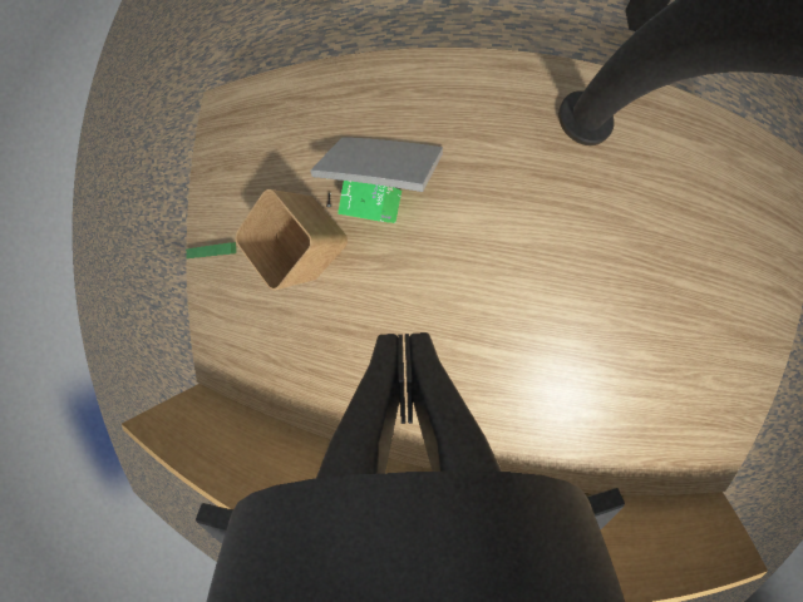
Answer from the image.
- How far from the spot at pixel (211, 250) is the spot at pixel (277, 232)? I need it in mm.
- 195 mm
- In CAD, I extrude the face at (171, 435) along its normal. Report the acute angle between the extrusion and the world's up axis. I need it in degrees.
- 90°
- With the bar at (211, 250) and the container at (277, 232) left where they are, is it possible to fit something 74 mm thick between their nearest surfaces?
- yes
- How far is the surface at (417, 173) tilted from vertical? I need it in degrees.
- 44°
